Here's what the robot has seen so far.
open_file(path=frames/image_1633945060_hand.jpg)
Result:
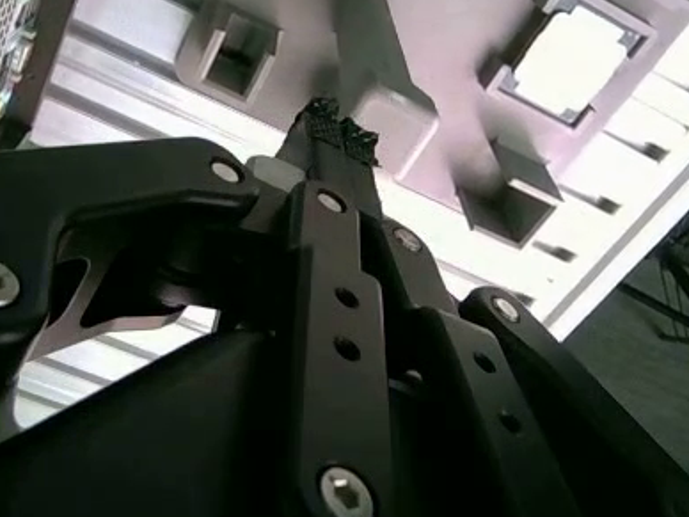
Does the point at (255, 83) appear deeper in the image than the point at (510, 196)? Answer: nope
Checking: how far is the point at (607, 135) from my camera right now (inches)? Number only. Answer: 15.7
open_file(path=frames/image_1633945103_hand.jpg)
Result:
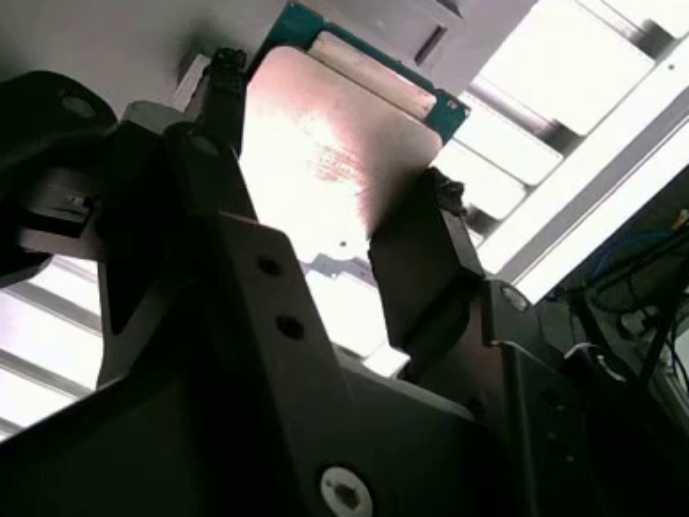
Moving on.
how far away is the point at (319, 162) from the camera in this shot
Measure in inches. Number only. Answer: 5.9
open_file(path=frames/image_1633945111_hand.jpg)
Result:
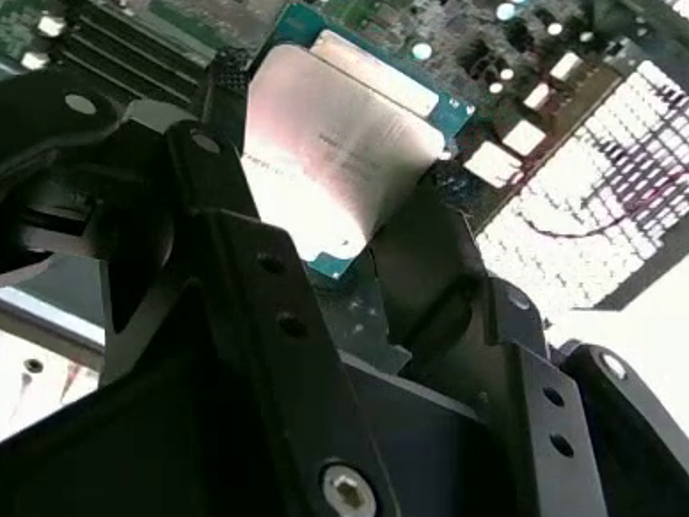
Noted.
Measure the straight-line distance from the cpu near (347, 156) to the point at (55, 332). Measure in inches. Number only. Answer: 5.3
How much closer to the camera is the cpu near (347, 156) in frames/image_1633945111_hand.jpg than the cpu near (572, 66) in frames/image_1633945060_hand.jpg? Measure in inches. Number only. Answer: 7.9
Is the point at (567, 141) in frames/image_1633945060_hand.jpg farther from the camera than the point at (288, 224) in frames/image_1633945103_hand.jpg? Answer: yep
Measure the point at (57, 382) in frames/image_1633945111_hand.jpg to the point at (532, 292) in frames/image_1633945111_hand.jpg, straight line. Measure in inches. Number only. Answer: 12.0
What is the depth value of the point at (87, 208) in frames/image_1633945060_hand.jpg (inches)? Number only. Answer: 3.5
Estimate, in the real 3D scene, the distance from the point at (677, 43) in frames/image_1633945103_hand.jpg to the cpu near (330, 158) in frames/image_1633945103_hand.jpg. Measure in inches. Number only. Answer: 5.2
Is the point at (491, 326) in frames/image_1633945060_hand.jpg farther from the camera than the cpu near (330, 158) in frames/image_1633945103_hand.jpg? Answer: nope
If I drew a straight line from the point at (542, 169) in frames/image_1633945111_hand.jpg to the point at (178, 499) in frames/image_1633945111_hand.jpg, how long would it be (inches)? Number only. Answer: 11.7
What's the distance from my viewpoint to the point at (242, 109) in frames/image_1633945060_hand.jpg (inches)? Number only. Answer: 14.7
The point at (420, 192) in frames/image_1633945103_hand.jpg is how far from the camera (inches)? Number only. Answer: 6.0
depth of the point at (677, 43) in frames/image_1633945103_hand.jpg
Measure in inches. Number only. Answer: 8.6
